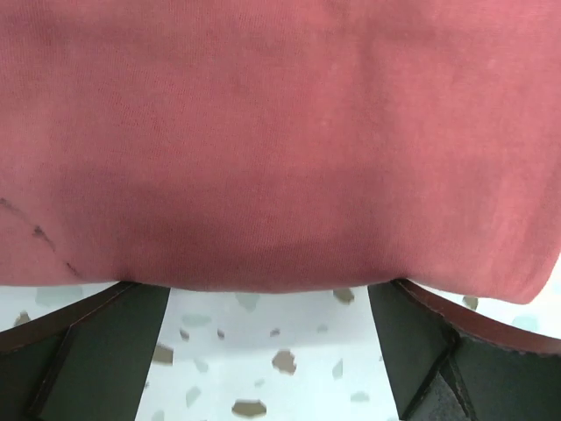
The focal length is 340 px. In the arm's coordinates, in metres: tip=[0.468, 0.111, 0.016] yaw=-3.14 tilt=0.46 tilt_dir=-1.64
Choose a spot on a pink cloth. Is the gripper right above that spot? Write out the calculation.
Pink cloth: at (224, 145)
Where the gripper would land: (267, 269)
Error right in the picture ≈ -0.014 m
Error up in the picture ≈ 0.056 m
Picture right, in the arm's axes = (cos(yaw), sin(yaw)) = (cos(-3.14), sin(-3.14)) = (-1.000, -0.002)
Picture up, in the arm's axes = (-sin(yaw), cos(yaw)) = (0.002, -1.000)
Move = error right · picture right + error up · picture up = -0.014 · (-1.000, -0.002) + 0.056 · (0.002, -1.000) = (0.014, -0.056) m
New position = tip + move = (0.468, 0.111) + (0.014, -0.056) = (0.482, 0.055) m
Length of the move = √(0.014² + (-0.056)²) = 0.058 m
Lined up (within 0.02 m)? 0.058 ≥ 0.02, so no
